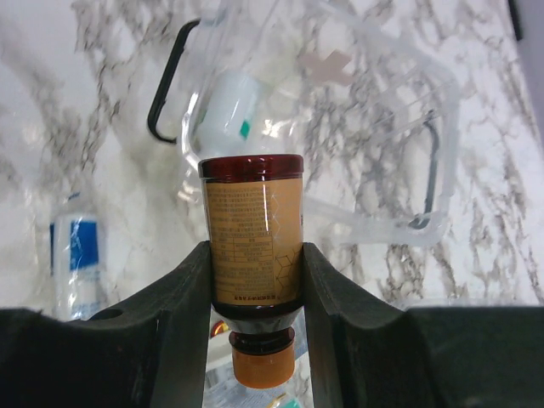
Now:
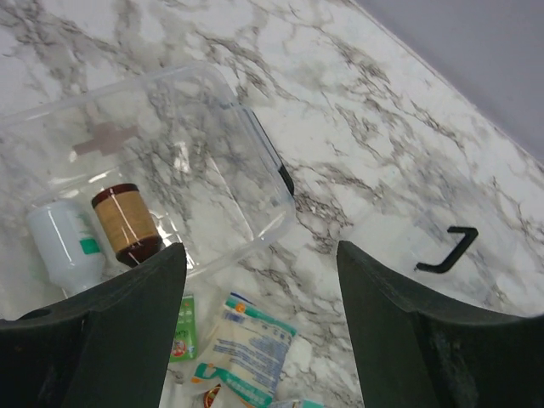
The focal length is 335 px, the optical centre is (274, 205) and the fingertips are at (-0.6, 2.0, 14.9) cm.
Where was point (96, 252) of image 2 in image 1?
[244, 138]
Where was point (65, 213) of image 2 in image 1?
[251, 94]
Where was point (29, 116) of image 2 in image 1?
[322, 3]
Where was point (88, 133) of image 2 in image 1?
[329, 52]
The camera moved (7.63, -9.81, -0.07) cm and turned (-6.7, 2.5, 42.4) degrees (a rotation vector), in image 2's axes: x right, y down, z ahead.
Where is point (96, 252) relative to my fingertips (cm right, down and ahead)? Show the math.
In image 1: (244, 138)
Lens distortion: small
Corrected for the turn = (244, 138) rotated by (6.7, -2.5, -42.4) degrees = (177, 144)
Shift in y = 144 - 252 = -108 px
Pixels from centre = 144 - 205 = -61 px
Depth = (focal length × move down - pixels from centre × move ahead) / shift = (335 × (-9.81) - (-61) × (-0.07)) / (-108) = (-3286.35 - 4.27) / (-108) = -3290.62 / (-108) = 30.5 cm
Right of the camera ≈ -16.4 cm
Down from the camera ≈ 4.3 cm
Offset = (right, down, depth) - fingertips = (-16.4, 4.3, 30.5) - (-0.6, 2.0, 14.9) = (-15.8, 2.3, 15.6) cm
Would the fingertips close on that exact spot? no
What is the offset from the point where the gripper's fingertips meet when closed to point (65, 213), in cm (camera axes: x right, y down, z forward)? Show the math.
In image 1: (251, 94)
Lens distortion: small
Corrected for the turn = (251, 94) rotated by (6.7, -2.5, -42.4) degrees = (150, 104)
Shift in y = 104 - 213 = -109 px
Pixels from centre = 104 - 205 = -101 px
Depth = (focal length × move down - pixels from centre × move ahead) / shift = (335 × (-9.81) - (-101) × (-0.07)) / (-109) = (-3286.35 - 7.07) / (-109) = -3293.42 / (-109) = 30.2 cm
Right of the camera ≈ -19.1 cm
Down from the camera ≈ 0.7 cm
Offset = (right, down, depth) - fingertips = (-19.1, 0.7, 30.2) - (-0.6, 2.0, 14.9) = (-18.5, -1.3, 15.3) cm
Would the fingertips close on that exact spot? no
